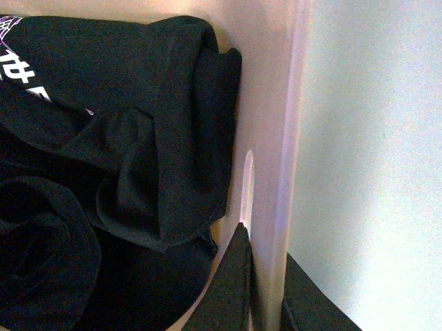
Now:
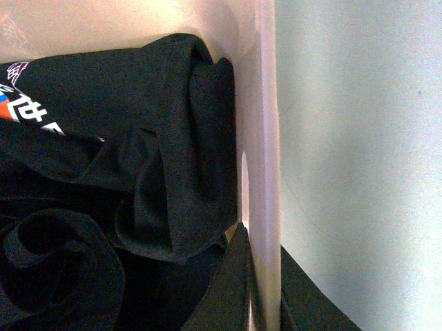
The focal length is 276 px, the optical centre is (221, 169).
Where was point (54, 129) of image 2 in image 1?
[40, 94]
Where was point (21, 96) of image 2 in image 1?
[8, 52]
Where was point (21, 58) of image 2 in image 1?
[14, 12]
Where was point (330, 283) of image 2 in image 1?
hidden
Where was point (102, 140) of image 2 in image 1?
[91, 113]
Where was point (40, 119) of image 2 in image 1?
[26, 81]
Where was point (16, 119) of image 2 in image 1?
[0, 77]
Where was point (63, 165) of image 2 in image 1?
[46, 133]
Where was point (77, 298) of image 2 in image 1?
[43, 273]
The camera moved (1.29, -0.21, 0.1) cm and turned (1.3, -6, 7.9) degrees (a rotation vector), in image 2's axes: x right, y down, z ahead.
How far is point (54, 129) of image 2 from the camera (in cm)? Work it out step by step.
Same point in image 1: (40, 94)
Lens distortion: small
Without the rotation = (40, 94) rotated by (-1.3, 6, -7.9) degrees = (72, 127)
Disparity in x = 72 - 54 = 18 px
Pixels from centre = 72 - 221 = -149 px
Depth = (focal length * move right - pixels from centre * move ahead) / disparity = (276 * 1.29 - (-149) * 0.1) / 18 = (356.04 - (-14.9)) / 18 = 370.94 / 18 = 20.6 cm
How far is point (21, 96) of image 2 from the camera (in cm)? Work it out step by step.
Same point in image 1: (8, 52)
Lens distortion: small
Without the rotation = (8, 52) rotated by (-1.3, 6, -7.9) degrees = (40, 93)
Disparity in x = 40 - 21 = 19 px
Pixels from centre = 40 - 221 = -181 px
Depth = (focal length * move right - pixels from centre * move ahead) / disparity = (276 * 1.29 - (-181) * 0.1) / 19 = (356.04 - (-18.1)) / 19 = 374.14 / 19 = 19.7 cm
